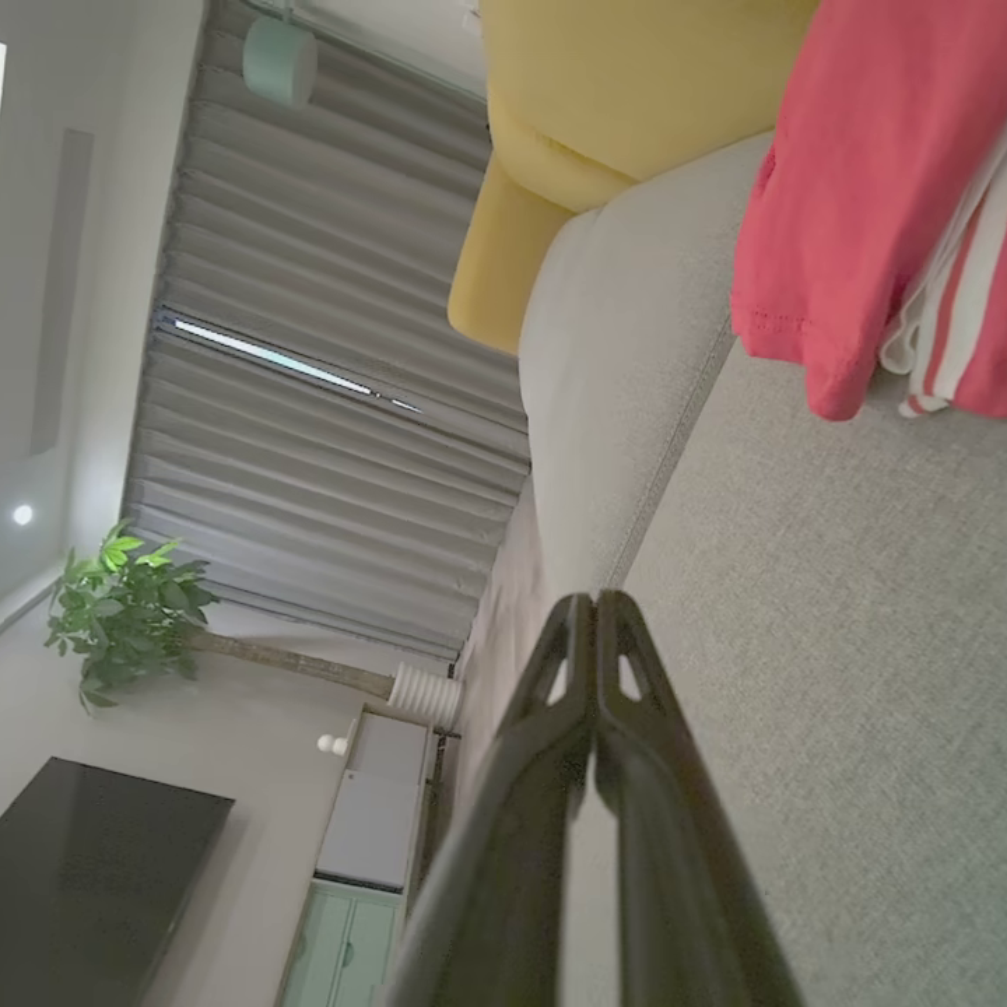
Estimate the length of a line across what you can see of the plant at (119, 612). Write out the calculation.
Real size ≈ 67.8 cm
Edge pixels: (49, 636), (200, 585)
Apparent size = √((200 − 49)² + (636 − 585)²) = 159 px
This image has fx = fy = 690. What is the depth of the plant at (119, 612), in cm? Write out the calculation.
Distance = focal length × real size / apparent size = 690 × 67.8 / 159 = 294.2 cm
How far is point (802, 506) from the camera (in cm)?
25.5
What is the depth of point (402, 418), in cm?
369.1
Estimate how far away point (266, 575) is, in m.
3.99
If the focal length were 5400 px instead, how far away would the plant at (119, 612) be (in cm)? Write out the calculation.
Distance = focal length × real size / apparent size = 5400 × 67.8 / 159 = 2302.6 cm
